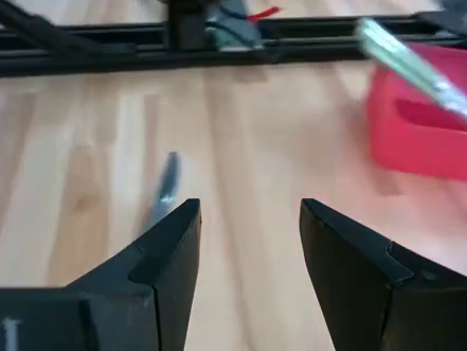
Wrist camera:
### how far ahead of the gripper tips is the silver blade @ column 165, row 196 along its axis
0.175 m

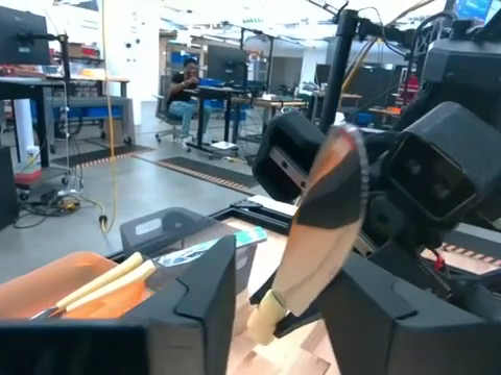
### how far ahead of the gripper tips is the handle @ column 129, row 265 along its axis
0.274 m

